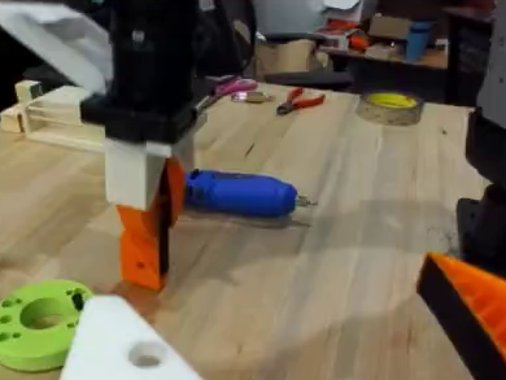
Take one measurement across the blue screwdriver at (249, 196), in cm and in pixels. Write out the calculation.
Actual span ≈ 4.6 cm
Edge pixels: (248, 216), (252, 175)
Span in the image = √((252 − 248)² + (216 − 175)²) = 41 px
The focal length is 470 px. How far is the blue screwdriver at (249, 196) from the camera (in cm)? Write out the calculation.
Depth = focal length × actual span / span in the image = 470 × 4.6 / 41 = 52.7 cm
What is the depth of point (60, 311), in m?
0.392
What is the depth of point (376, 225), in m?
0.526
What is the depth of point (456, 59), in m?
1.496
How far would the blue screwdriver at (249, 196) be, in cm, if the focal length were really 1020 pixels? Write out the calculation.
Depth = focal length × actual span / span in the image = 1020 × 4.6 / 41 = 114.4 cm
